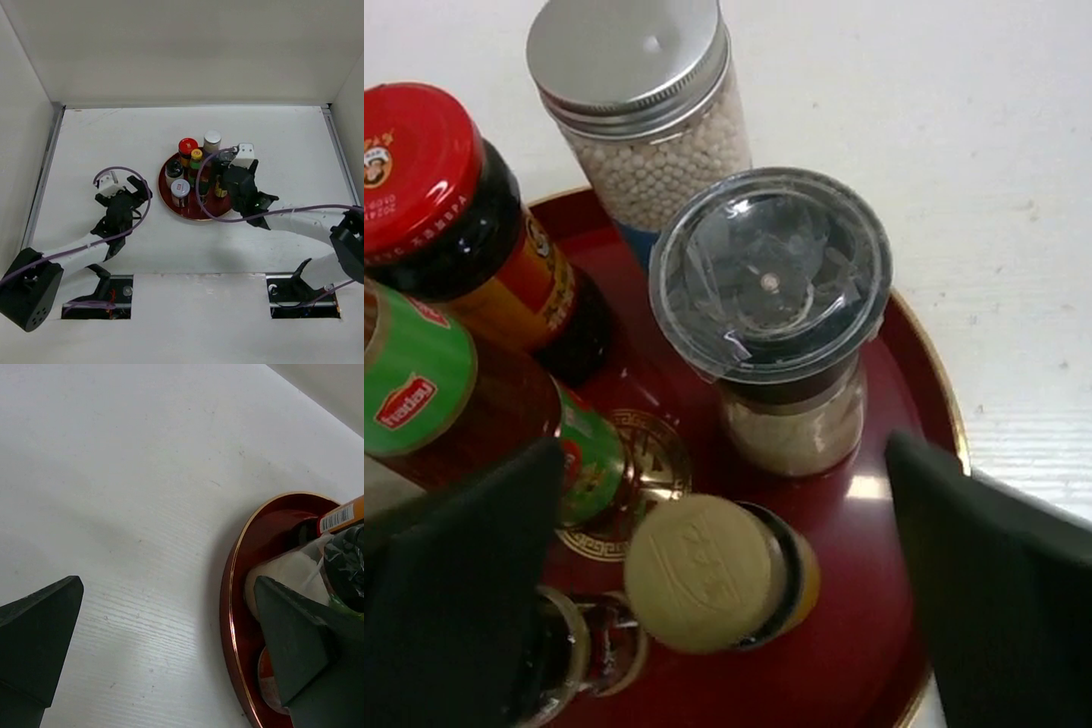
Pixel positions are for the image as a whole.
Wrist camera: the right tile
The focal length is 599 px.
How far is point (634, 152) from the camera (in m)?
0.175
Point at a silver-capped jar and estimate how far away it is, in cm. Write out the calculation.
Pixel: (630, 61)
Opposite edges: (572, 150), (731, 57)
Apparent size = sqrt((731 - 572)^2 + (150 - 57)^2) = 184 px
Real size: about 5.5 cm
Distance = focal length * real size / apparent size = 599 * 5.5 / 184 = 17.9 cm
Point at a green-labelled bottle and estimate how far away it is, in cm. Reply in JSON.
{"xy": [391, 385], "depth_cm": 13.8}
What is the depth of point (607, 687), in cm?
22.2
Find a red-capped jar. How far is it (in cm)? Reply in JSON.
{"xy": [380, 170], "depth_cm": 18.1}
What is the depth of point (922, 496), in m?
0.117
